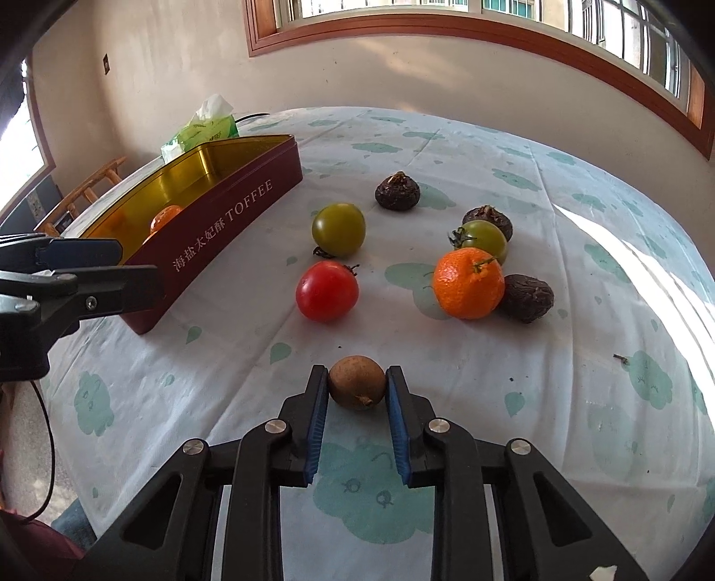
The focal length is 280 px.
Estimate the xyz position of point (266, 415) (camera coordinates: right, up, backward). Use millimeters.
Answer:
(-43, -54, -121)

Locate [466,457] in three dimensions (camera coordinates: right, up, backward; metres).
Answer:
(0.030, -0.042, -0.062)

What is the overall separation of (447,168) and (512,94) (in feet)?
1.632

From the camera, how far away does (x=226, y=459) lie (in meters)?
0.067

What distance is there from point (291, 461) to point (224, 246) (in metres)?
0.191

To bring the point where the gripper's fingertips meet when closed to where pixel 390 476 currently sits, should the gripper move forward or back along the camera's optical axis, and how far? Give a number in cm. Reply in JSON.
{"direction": "back", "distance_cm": 2.8}

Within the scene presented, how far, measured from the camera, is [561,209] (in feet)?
0.755

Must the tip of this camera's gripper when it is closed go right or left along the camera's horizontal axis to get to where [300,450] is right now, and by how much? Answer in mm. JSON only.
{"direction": "left", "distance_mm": 17}

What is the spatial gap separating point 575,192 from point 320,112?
1.754 feet

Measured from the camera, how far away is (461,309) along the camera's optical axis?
134 millimetres

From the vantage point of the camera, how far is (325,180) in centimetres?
27.0

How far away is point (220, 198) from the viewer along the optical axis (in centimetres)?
18.5

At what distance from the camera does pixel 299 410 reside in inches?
3.49

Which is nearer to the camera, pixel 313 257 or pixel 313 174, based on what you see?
pixel 313 257

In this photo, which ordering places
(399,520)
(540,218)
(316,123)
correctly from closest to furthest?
(399,520)
(540,218)
(316,123)

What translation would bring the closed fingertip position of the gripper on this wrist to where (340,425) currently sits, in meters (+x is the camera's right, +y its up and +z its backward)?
(-0.008, -0.020, 0.011)

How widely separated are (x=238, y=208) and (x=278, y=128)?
368 millimetres

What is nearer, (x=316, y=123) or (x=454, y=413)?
(x=454, y=413)

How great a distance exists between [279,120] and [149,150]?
5.808 feet

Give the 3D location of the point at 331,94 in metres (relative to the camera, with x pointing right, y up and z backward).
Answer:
(-0.076, 0.667, -0.693)

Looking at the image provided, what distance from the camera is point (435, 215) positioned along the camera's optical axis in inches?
8.57

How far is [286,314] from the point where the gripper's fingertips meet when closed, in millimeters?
60

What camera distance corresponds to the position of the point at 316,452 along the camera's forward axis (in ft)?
0.261

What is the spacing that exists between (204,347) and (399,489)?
13.2 centimetres

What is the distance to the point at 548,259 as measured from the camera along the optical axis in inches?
7.07

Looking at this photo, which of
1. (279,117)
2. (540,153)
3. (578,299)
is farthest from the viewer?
(279,117)

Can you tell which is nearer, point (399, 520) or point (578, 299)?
point (399, 520)
